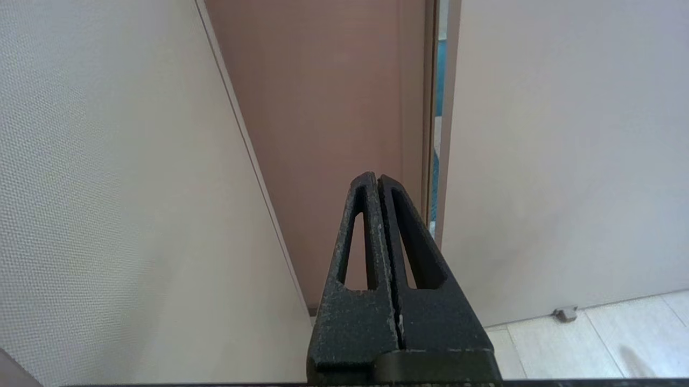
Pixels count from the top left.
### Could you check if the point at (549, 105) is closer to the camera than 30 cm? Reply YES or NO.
NO.

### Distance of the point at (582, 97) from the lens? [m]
Maybe 0.49 m.

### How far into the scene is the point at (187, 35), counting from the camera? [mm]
376 mm.

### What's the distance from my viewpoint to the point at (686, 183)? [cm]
Depth: 61 cm.

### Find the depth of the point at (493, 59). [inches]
It's roughly 18 in from the lens.

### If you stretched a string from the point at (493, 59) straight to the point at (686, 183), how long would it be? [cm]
Just about 47 cm.

